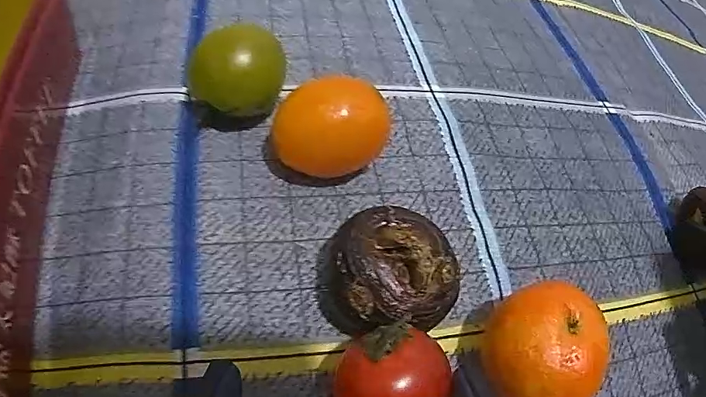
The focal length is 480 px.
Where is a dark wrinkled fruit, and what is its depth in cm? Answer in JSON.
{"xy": [394, 267], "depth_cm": 12.8}
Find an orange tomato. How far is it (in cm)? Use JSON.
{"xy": [329, 125], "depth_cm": 14.5}
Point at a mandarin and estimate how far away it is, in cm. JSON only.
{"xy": [545, 346], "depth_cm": 11.7}
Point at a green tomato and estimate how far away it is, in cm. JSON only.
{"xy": [236, 69], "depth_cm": 15.0}
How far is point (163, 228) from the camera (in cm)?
14.8
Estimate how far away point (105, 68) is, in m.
0.18
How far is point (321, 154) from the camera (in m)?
0.15
